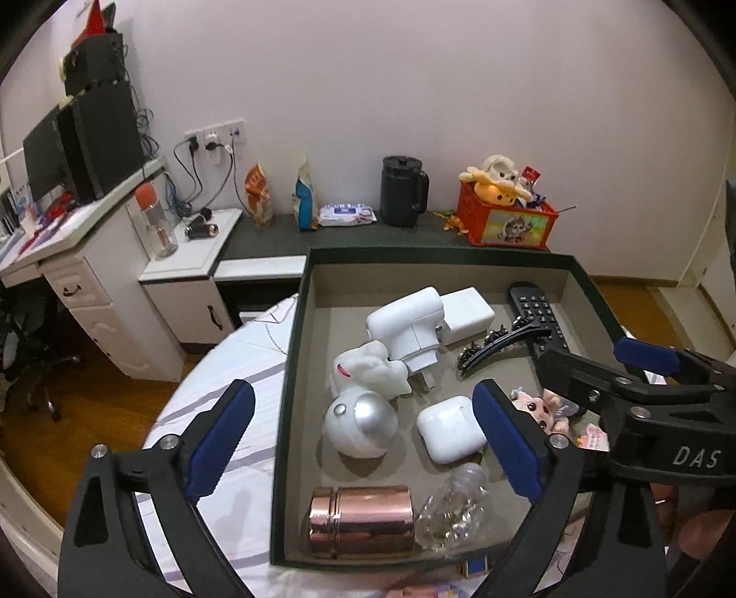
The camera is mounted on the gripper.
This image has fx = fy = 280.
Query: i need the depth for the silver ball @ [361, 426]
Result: 5.8 in.
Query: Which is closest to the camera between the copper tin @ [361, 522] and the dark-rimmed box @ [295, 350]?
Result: The copper tin.
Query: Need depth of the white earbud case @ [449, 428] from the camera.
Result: 6.5 in.
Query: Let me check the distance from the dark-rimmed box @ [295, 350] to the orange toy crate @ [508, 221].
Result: 35.2 in.
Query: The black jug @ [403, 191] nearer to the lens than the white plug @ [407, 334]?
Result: No.
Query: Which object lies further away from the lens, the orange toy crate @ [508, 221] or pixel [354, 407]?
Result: The orange toy crate @ [508, 221].
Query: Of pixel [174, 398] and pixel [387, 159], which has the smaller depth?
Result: Pixel [174, 398].
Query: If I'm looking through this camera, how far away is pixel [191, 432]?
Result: 2.7 in.
